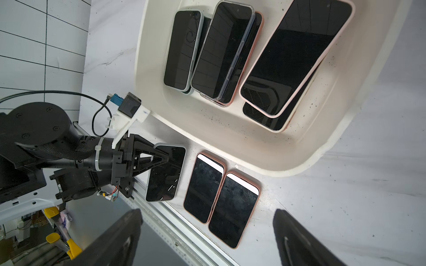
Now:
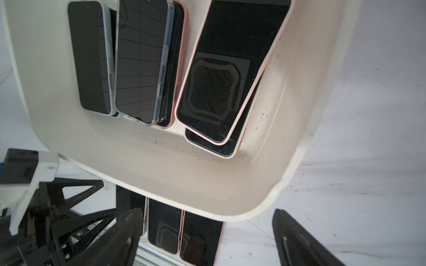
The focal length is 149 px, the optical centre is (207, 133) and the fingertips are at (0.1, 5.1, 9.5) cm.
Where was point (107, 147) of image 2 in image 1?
[175, 112]
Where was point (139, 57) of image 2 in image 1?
[212, 53]
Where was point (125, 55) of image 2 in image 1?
[206, 49]
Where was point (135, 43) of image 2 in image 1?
[214, 42]
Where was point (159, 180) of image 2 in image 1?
[214, 140]
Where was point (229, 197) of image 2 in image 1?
[273, 162]
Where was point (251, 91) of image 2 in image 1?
[306, 78]
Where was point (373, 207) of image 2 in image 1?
[420, 212]
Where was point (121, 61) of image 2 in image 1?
[203, 52]
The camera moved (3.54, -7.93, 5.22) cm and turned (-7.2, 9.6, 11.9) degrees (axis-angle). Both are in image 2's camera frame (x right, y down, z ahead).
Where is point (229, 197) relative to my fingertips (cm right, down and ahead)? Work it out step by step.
In image 1: (273, 162)
Lens distortion: small
With the camera's turn undone = (273, 162) rotated by (7.2, -9.6, -11.9) degrees = (247, 131)
Shift in y = 131 − 197 = -66 px
Pixels from centre = 131 − 133 = -2 px
Depth = (focal length × move down − pixels from centre × move ahead) / shift = (149 × (-7.93) − (-2) × 5.22) / (-66) = (-1181.57 − (-10.44)) / (-66) = -1171.13 / (-66) = 17.7 cm
Right of the camera ≈ 2.6 cm
Down from the camera ≈ 7.1 cm
From the fingertips = (right, down, depth) − fingertips = (2.6, 7.1, 17.7) − (0.1, 5.1, 9.5) = (2.5, 2.0, 8.2) cm
Would closing now pinch that exact spot? no
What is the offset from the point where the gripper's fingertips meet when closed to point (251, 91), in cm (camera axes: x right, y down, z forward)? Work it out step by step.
In image 1: (306, 78)
Lens distortion: small
With the camera's turn undone = (306, 78) rotated by (7.2, -9.6, -11.9) degrees = (264, 45)
Shift in y = 45 − 91 = -46 px
Pixels from centre = 45 − 133 = -88 px
Depth = (focal length × move down − pixels from centre × move ahead) / shift = (149 × (-7.93) − (-88) × 5.22) / (-46) = (-1181.57 − (-459.36)) / (-46) = -722.21 / (-46) = 15.7 cm
Right of the camera ≈ 4.6 cm
Down from the camera ≈ -4.1 cm
From the fingertips = (right, down, depth) − fingertips = (4.6, -4.1, 15.7) − (0.1, 5.1, 9.5) = (4.5, -9.2, 6.2) cm
Would closing now pinch that exact spot? no
